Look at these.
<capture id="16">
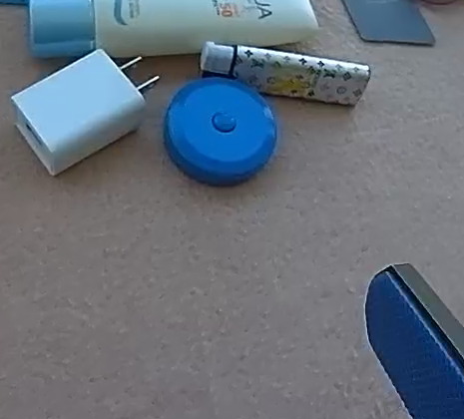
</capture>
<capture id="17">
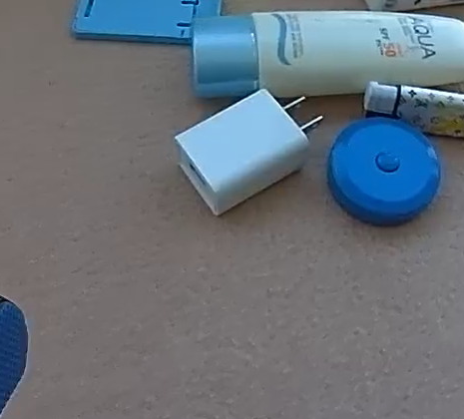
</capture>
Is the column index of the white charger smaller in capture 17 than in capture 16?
no
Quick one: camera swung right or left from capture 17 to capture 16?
right
